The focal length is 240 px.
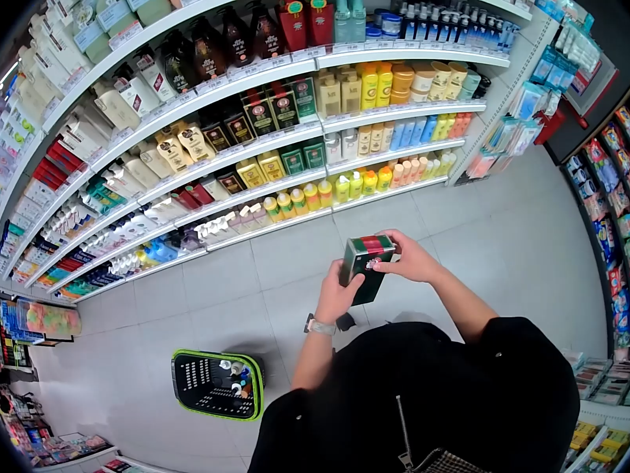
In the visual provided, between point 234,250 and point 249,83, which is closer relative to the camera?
point 249,83

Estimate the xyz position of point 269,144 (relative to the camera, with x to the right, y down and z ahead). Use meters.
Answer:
(-0.178, -0.356, 0.883)

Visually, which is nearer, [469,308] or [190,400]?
[469,308]

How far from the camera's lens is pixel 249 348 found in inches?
52.69

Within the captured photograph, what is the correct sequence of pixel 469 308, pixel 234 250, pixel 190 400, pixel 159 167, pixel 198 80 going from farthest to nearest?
1. pixel 234 250
2. pixel 190 400
3. pixel 159 167
4. pixel 198 80
5. pixel 469 308

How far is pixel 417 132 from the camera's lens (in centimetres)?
105.9

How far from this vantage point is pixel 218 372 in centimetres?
122.7

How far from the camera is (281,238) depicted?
61.78 inches

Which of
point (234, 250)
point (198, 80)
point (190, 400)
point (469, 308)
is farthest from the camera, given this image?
point (234, 250)

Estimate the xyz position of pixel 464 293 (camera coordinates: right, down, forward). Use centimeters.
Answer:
(28.8, 10.9, 39.2)

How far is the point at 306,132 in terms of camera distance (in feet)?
2.90

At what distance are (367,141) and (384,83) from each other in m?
0.34

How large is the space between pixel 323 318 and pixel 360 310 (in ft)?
3.10

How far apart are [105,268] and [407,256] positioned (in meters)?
1.93

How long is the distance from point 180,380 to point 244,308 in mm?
641

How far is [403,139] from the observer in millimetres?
1114

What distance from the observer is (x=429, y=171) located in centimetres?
137.0

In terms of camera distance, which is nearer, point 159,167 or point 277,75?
point 277,75

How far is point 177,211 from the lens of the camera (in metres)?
1.08

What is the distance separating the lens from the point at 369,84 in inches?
28.87

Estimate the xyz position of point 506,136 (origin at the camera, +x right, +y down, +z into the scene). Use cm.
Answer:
(101.4, -54.8, 91.1)

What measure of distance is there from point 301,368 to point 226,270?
1224 mm

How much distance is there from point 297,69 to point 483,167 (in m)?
1.30
